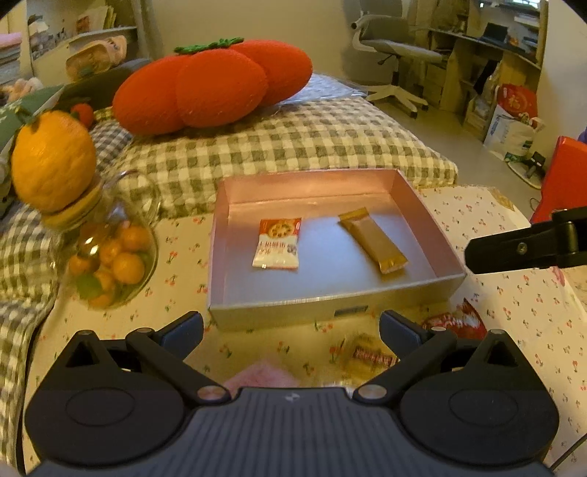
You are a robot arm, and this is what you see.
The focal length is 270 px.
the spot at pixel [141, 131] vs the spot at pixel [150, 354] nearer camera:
the spot at pixel [150, 354]
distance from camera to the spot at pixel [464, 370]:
6.0 centimetres
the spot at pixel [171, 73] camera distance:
30.4 centimetres
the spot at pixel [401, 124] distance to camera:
149.0 centimetres
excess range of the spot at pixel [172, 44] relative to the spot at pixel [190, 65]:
118.9 centimetres
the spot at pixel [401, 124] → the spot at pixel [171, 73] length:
156.3 centimetres
